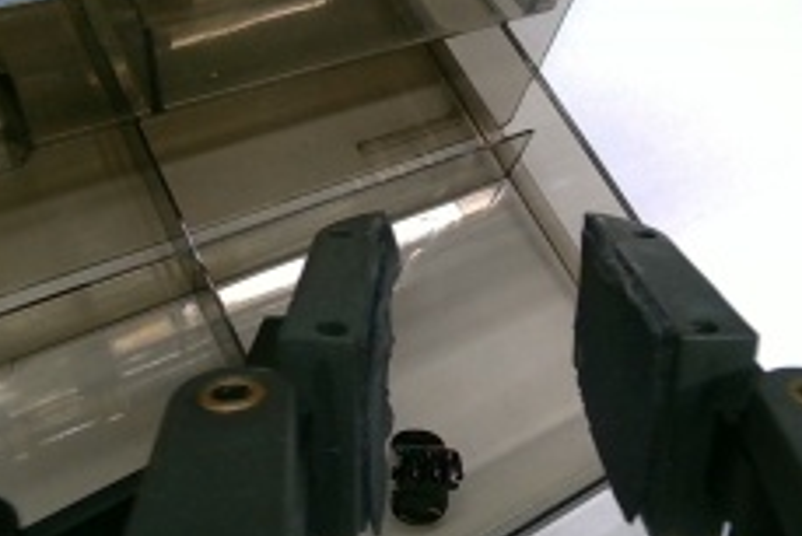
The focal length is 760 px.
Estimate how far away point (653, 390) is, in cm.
6.4
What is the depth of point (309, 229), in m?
0.157
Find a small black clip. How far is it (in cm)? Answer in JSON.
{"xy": [425, 464], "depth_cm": 13.0}
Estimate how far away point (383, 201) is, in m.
0.165
